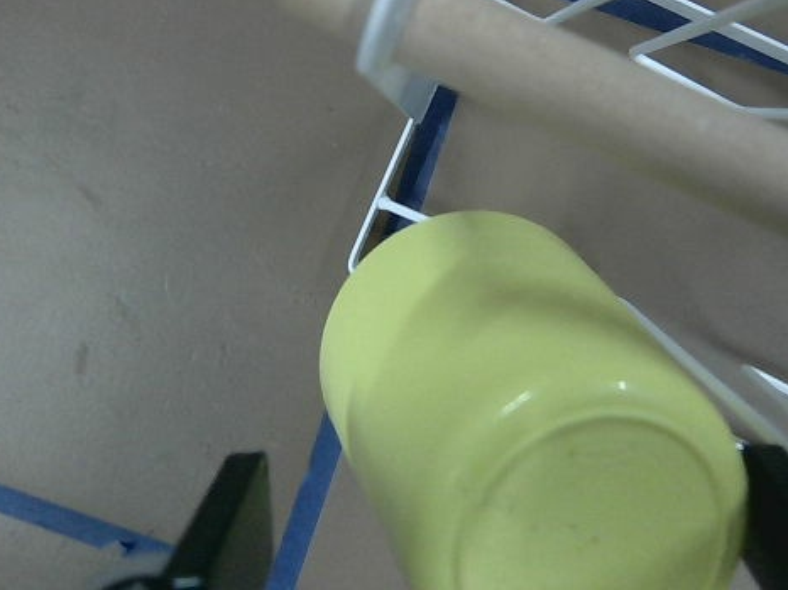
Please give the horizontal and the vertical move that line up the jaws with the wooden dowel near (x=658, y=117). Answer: Right 0.7 inches / up 2.8 inches
